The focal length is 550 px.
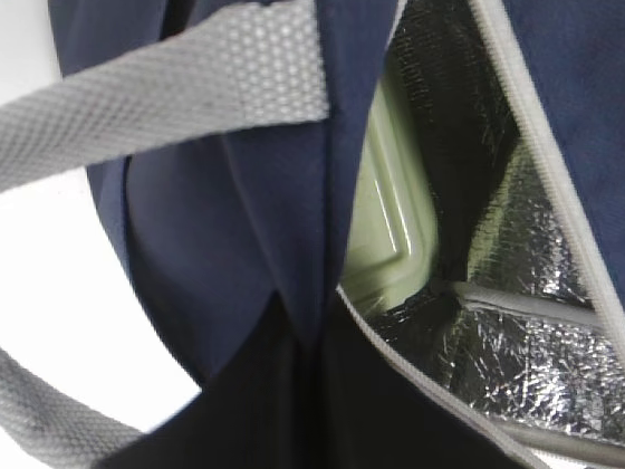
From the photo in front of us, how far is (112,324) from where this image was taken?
287mm

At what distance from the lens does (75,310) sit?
0.281m

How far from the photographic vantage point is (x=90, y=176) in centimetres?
26.2

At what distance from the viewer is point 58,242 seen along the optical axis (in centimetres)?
27.3

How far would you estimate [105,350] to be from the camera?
28.8cm

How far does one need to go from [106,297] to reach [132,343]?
2.8 centimetres

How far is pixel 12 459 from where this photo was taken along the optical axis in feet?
0.934

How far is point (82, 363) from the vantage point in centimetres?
28.6

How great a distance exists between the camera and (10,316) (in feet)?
0.895

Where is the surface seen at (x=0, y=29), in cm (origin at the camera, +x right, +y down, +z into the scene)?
(-14.4, -9.5, 25.0)

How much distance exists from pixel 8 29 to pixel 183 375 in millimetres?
194

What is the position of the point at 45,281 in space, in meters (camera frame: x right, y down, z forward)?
(-0.134, 0.024, 0.274)

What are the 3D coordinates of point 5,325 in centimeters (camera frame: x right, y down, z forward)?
(-15.3, 4.5, 27.3)

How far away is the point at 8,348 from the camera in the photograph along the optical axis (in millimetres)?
276
